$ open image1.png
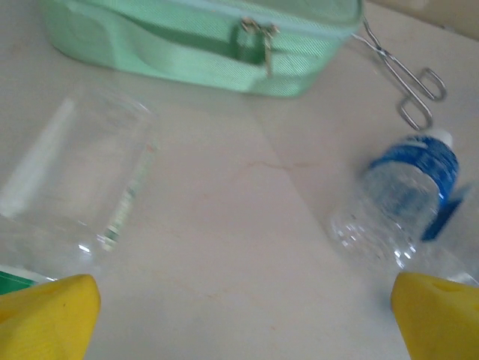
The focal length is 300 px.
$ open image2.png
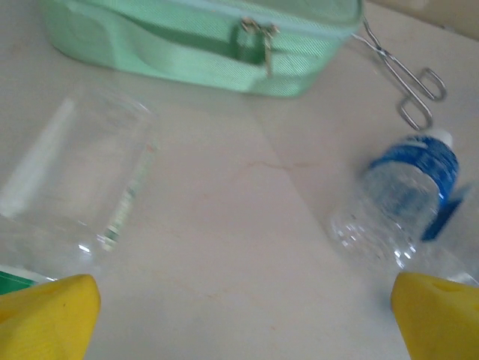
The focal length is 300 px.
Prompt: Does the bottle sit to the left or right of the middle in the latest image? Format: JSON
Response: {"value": "right"}

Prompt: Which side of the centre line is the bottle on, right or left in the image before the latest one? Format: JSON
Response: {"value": "right"}

